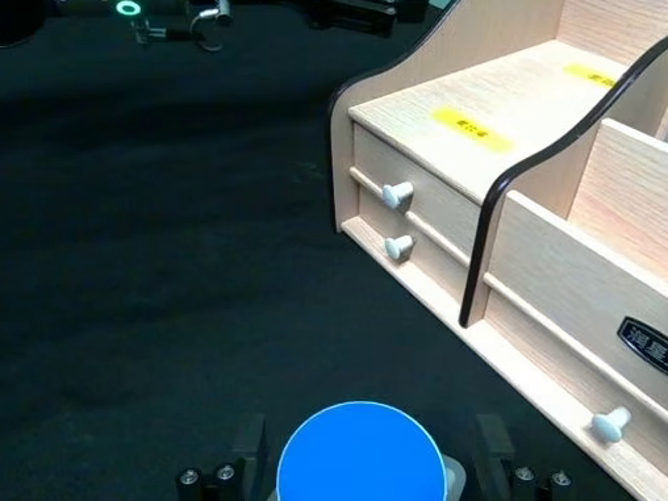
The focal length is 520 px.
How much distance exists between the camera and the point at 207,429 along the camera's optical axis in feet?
0.772

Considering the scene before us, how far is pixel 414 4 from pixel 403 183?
0.134 meters

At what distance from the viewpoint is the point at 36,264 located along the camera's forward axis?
0.323 m

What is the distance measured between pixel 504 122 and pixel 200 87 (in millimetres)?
329

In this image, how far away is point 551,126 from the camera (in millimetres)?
265

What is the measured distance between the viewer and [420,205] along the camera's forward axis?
0.265m

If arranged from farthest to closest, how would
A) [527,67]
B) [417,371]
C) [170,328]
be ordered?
1. [527,67]
2. [170,328]
3. [417,371]

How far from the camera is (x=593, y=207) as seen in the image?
0.796ft

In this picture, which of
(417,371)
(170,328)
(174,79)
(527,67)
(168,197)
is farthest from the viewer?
(174,79)

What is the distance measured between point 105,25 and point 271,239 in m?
0.457

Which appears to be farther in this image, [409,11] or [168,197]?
[168,197]

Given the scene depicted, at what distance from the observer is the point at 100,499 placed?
0.214 metres

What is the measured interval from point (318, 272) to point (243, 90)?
0.260m

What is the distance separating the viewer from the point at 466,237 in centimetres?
24.3

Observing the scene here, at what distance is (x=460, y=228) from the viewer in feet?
0.801

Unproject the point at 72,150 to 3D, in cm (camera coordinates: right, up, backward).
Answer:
(-21.1, 8.1, -42.4)

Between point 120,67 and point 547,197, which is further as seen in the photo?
point 120,67

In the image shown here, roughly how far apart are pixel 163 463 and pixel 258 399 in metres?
0.049

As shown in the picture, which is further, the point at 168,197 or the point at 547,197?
the point at 168,197

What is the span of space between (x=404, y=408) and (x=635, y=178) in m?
0.144

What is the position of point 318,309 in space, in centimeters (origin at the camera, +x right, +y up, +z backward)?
(-0.8, -3.3, -28.6)

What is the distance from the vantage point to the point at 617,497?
20.6 centimetres

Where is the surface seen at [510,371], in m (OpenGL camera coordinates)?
(0.085, -0.058, -0.245)
